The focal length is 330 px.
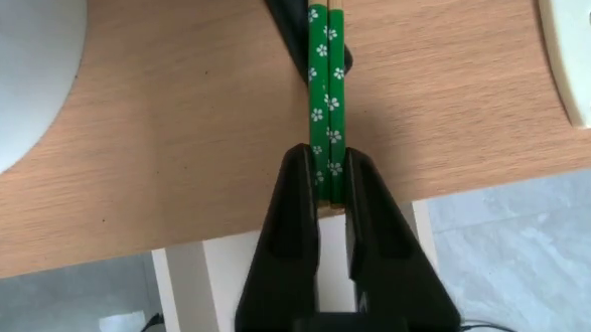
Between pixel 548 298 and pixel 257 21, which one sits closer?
pixel 257 21

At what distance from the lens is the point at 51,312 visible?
90.0 centimetres

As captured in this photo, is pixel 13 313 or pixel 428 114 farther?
pixel 13 313

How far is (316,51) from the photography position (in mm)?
123

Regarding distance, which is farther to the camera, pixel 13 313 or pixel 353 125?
pixel 13 313

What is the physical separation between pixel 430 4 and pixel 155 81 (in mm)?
120

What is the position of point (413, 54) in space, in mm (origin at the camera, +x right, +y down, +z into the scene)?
(49, -46, 135)

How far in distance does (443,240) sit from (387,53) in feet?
2.91

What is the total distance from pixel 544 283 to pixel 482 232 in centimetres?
23.4

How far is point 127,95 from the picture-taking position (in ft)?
0.45

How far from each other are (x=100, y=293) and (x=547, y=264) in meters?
1.23

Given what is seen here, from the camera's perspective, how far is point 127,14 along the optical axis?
137 millimetres

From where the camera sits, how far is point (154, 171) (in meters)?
0.14

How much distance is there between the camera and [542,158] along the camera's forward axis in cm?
13.1

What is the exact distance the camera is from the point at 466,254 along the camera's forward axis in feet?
2.96

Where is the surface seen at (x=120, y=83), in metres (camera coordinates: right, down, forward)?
(-0.072, -0.034, 0.137)

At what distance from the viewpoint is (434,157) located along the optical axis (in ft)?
0.43

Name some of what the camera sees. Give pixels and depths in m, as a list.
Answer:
- white-handled utensil [587,56]: 0.124 m
